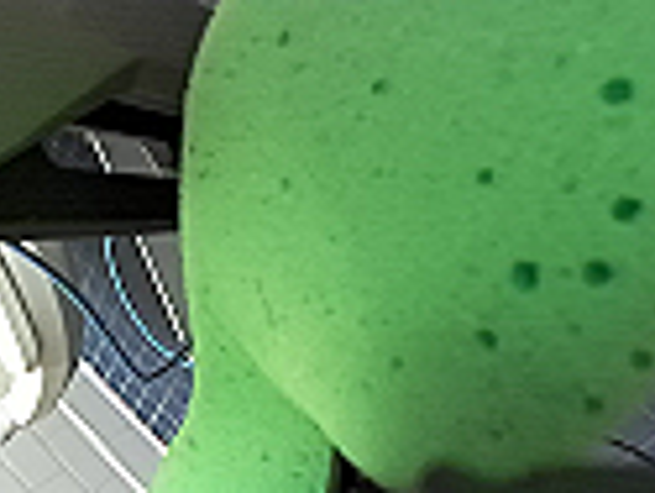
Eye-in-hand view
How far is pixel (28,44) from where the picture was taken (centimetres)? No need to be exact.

It's 9 centimetres away.

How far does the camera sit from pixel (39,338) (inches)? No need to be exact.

It's about 19 inches away.

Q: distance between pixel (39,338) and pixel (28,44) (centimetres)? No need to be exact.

Just about 49 centimetres.

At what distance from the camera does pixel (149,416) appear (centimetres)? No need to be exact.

Around 102 centimetres.

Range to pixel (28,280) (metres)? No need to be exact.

I'd estimate 0.47 metres.

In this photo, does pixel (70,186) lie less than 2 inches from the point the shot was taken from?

no

